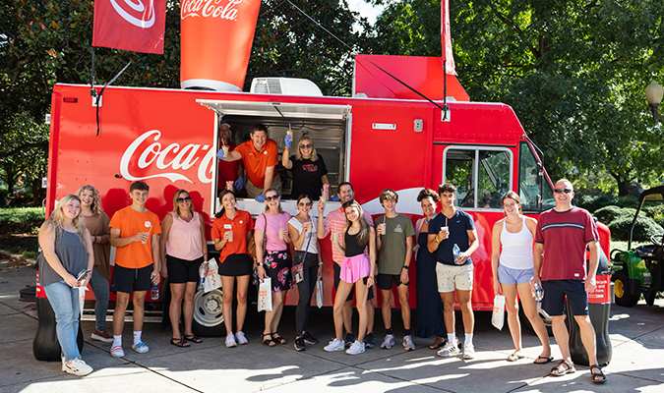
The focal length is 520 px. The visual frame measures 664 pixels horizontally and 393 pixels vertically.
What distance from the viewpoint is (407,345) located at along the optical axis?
588cm

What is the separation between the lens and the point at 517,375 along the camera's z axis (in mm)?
5055

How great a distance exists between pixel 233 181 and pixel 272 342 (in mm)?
2080

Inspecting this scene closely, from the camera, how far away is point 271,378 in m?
4.89

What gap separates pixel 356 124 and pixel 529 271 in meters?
2.59

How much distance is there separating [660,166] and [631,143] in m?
1.99

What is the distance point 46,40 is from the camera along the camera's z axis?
376 inches

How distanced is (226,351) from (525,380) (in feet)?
10.2

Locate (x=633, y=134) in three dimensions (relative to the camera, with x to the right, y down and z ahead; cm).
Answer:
(727, -150, 1246)

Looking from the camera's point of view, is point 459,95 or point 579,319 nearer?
point 579,319

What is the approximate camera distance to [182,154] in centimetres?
615

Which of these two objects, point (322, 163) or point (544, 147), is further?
point (544, 147)

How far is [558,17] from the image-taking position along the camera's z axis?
1147cm

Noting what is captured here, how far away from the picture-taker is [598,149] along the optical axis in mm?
10703

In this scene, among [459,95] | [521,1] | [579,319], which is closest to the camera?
[579,319]

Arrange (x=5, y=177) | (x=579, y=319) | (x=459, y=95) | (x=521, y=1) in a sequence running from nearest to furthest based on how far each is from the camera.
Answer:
(x=579, y=319) → (x=459, y=95) → (x=521, y=1) → (x=5, y=177)

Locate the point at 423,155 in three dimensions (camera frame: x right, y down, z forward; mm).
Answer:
(1110, -496, 6285)

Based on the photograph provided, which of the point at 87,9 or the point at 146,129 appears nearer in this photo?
the point at 146,129

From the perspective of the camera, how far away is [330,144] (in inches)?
313

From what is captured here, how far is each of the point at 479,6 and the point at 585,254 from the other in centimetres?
893

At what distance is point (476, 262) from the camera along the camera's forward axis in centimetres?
621

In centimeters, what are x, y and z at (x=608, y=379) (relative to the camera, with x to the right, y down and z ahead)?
(264, 175, 495)

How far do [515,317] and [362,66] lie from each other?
12.4ft
